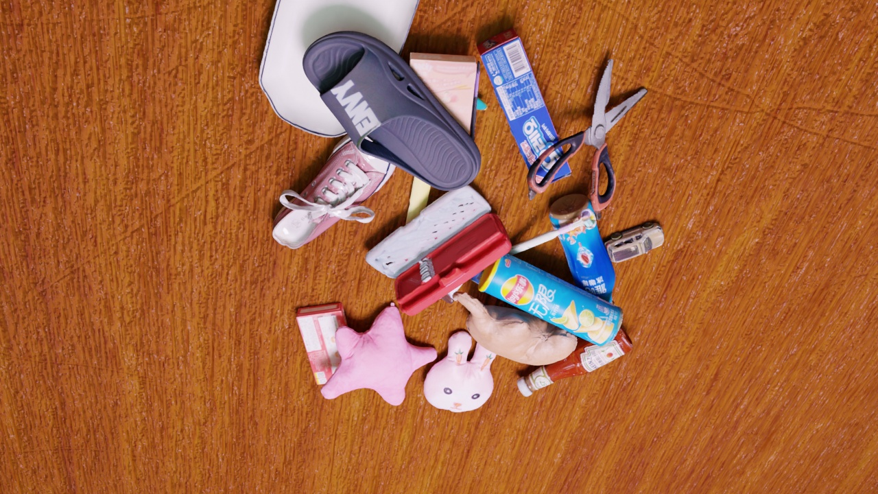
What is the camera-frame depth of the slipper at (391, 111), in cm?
78.5
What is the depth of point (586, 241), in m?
0.938
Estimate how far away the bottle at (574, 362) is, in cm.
107.7
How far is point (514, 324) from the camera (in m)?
0.961
